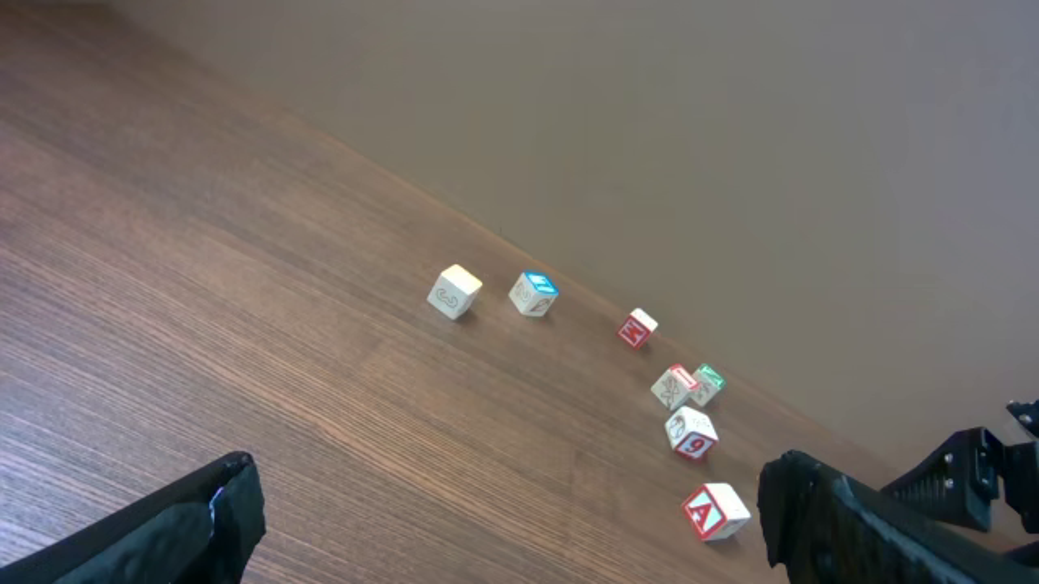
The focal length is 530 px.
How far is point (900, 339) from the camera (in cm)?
61.6
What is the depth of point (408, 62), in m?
0.565
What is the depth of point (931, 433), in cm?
66.6
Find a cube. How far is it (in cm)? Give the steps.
Pixel: (716, 511)
Opposite edges: (699, 488), (731, 535)
Size in the image = √((731 − 699)² + (535 − 488)²) = 57 px
Real size ≈ 3.9 cm
Depth = focal length × real size ÷ size in the image = 530 × 3.9 ÷ 57 = 36.3 cm
